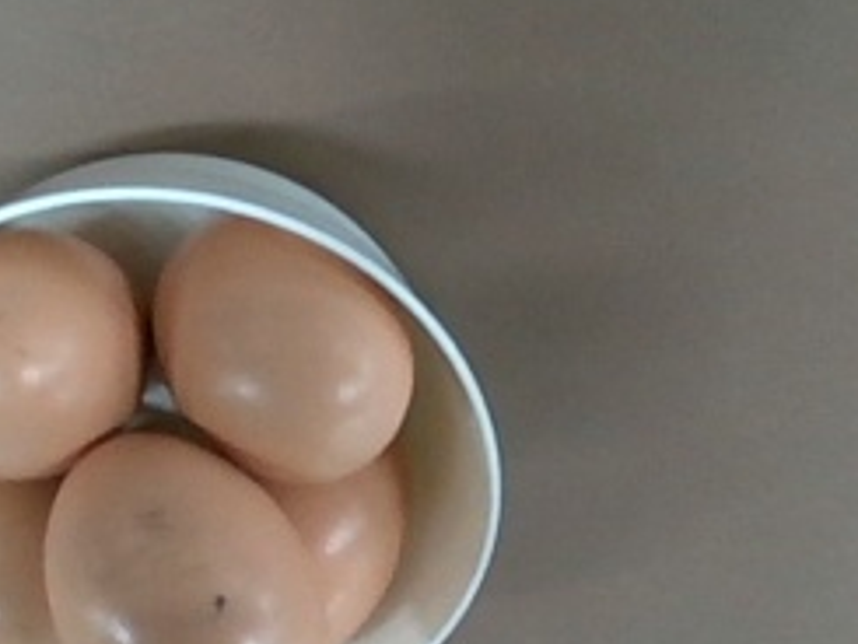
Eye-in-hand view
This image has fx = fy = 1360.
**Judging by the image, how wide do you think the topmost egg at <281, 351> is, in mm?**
Best guess: 47 mm.

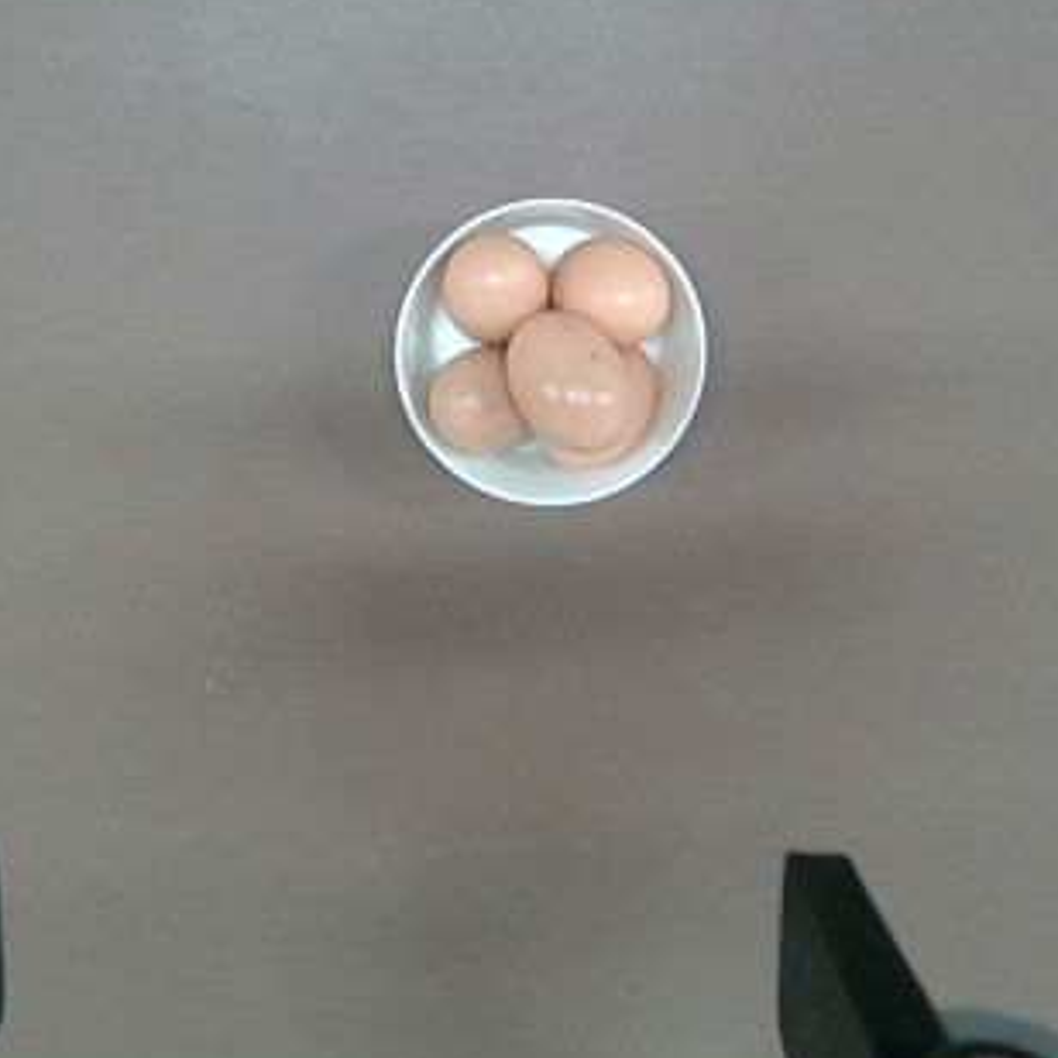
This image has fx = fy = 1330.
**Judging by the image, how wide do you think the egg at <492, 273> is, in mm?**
Best guess: 40 mm.

